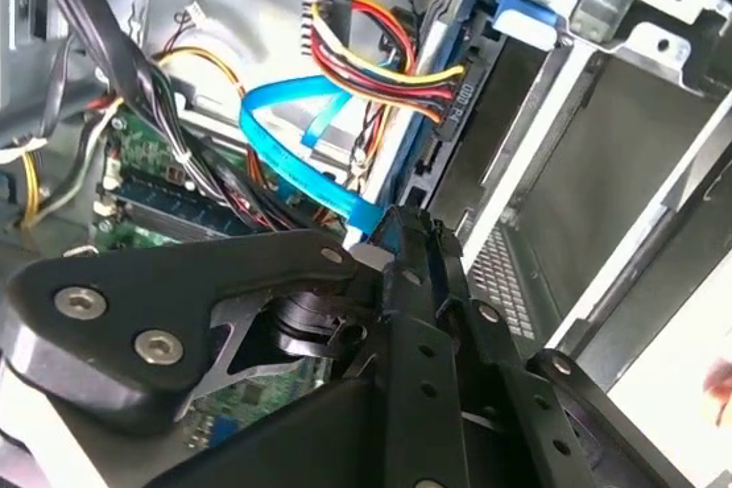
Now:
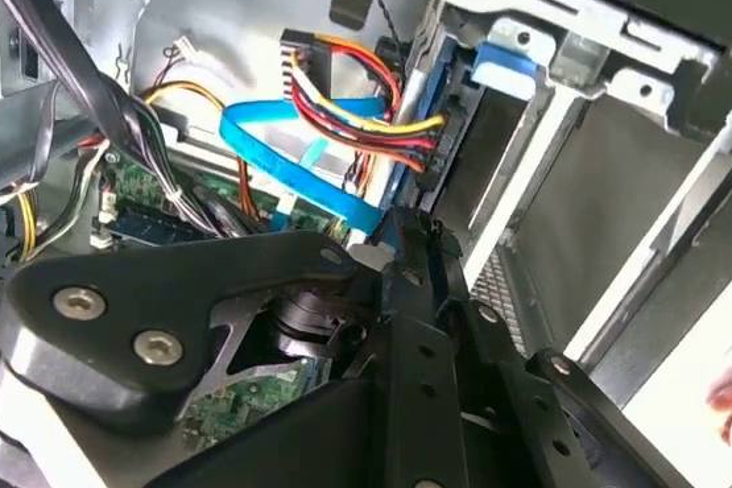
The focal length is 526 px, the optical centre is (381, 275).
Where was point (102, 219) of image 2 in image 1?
[106, 185]
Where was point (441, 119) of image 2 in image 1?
[461, 69]
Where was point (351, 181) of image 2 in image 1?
[360, 148]
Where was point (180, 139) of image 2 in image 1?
[187, 107]
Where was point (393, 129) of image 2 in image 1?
[413, 80]
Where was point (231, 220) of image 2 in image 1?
[239, 186]
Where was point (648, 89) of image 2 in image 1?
[665, 43]
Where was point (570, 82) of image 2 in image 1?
[588, 37]
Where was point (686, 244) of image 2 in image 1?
[698, 199]
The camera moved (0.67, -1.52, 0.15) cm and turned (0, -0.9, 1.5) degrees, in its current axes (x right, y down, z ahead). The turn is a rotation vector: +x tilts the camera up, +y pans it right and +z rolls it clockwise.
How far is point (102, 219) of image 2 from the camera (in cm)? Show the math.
Match in image 1: (106, 185)
Lens distortion: small
With the camera's turn undone = (106, 185) rotated by (0, 0.9, -1.5) degrees = (114, 193)
Disparity in y = 193 − 219 = -26 px
Pixels from centre = 193 − 275 = -82 px
Depth = (focal length × move down − pixels from centre × move ahead) / disparity = (526 × (-1.52) − (-82) × 0.15) / (-26) = (-799.52 − (-12.3)) / (-26) = -787.22 / (-26) = 30.3 cm
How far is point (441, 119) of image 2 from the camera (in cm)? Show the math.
Match in image 1: (461, 69)
Lens distortion: small
With the camera's turn undone = (461, 69) rotated by (0, 0.9, -1.5) degrees = (464, 66)
Disparity in y = 66 − 119 = -53 px
Pixels from centre = 66 − 275 = -209 px
Depth = (focal length × move down − pixels from centre × move ahead) / disparity = (526 × (-1.52) − (-209) × 0.15) / (-53) = (-799.52 − (-31.35)) / (-53) = -768.17 / (-53) = 14.5 cm
